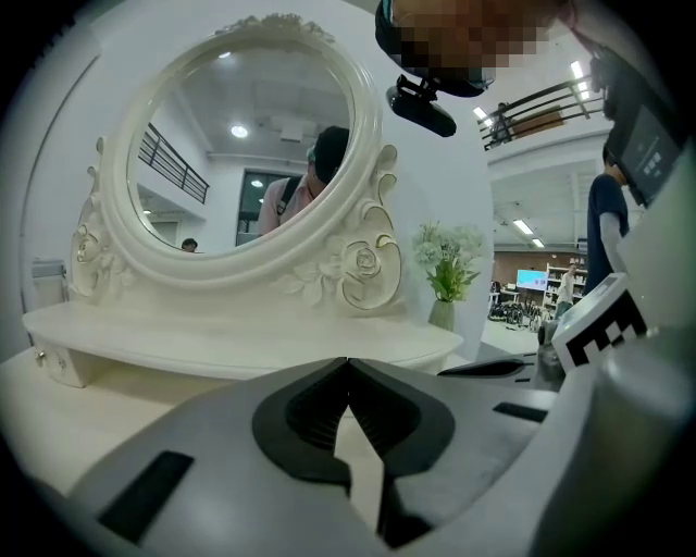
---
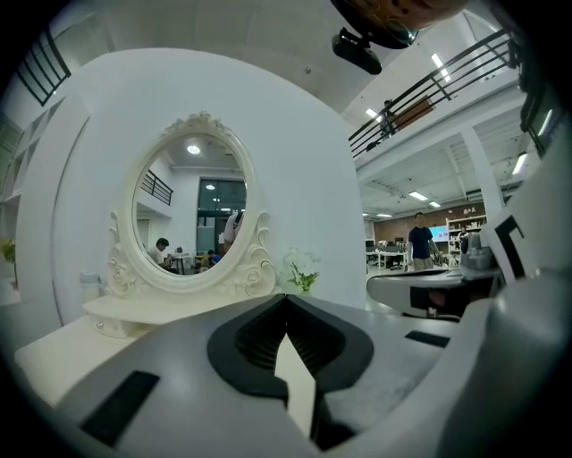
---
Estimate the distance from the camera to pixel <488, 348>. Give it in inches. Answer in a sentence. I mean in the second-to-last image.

I'd say 81 inches.

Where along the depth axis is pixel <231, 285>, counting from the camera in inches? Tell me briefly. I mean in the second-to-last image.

8 inches or so.

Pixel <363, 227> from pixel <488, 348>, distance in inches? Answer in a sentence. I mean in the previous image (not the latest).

They're about 124 inches apart.

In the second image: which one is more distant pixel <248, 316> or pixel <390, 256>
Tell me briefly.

Pixel <390, 256>, by depth.

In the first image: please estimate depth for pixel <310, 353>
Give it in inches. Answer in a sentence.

I'd estimate 6 inches.

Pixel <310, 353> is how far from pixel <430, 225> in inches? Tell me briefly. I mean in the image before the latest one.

About 10 inches.

